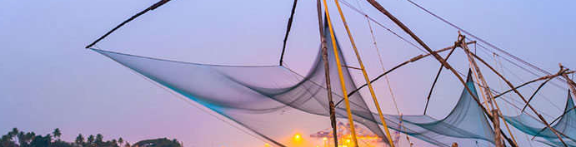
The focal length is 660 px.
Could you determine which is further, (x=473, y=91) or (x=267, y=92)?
(x=473, y=91)

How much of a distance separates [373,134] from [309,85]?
5.03 feet

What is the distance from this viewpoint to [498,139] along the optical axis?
1078 centimetres

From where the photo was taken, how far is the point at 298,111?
10255mm

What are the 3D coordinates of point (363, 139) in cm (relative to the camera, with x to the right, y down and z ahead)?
(131, 114, 1125)

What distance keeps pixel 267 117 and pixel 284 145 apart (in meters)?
0.50

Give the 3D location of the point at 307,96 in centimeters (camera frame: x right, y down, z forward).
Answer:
(29, 35, 990)

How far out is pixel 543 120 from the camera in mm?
12997

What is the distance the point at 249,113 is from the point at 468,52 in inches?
161

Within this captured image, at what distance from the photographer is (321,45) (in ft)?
29.2

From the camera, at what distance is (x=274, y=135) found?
33.0ft

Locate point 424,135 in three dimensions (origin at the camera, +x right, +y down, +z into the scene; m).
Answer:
(2.48, 1.14, 11.79)

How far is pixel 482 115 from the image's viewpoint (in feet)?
40.7

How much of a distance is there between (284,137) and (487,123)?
175 inches

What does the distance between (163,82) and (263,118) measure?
63.3 inches

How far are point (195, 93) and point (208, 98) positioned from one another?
0.70 feet

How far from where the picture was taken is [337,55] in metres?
9.01

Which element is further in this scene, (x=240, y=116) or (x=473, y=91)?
(x=473, y=91)

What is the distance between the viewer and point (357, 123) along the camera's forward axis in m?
10.7

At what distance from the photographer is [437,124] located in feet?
39.0

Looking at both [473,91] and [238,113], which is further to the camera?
[473,91]
